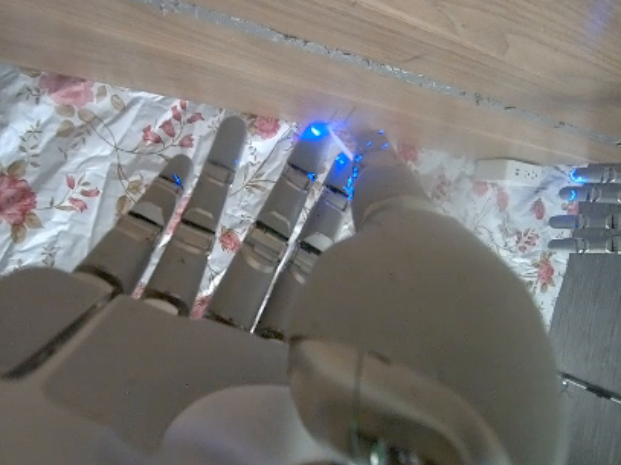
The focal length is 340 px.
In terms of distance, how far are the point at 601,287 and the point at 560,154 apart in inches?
58.73

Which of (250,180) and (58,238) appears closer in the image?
(58,238)

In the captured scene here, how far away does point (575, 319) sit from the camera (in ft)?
6.258

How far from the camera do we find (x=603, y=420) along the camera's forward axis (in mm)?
1768

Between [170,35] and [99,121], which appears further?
[99,121]

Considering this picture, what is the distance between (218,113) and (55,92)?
0.716ft

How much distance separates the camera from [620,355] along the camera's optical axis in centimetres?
175.6

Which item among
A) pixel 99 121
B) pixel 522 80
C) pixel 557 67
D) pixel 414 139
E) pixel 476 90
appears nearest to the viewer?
pixel 557 67

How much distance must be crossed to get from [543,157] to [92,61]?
2.712 feet

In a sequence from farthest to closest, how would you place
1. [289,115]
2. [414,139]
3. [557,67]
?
1. [414,139]
2. [289,115]
3. [557,67]

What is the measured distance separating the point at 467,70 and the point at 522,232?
2.420 feet

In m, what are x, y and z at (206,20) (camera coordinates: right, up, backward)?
(-0.082, 0.153, -0.261)

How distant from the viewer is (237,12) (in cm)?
25.1

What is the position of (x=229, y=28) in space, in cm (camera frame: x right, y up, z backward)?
(-6.7, 15.2, -27.2)

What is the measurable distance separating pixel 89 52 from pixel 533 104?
49.4 centimetres

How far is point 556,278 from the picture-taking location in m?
1.022

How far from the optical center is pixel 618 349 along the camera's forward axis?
176.7 centimetres

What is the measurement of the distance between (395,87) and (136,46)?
272mm

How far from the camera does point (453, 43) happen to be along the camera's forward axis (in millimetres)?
288

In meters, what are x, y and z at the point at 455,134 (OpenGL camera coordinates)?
(0.235, 0.150, -0.607)

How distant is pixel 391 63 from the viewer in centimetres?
33.1

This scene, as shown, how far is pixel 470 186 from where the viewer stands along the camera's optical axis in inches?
33.45

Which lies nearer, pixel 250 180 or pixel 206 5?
pixel 206 5
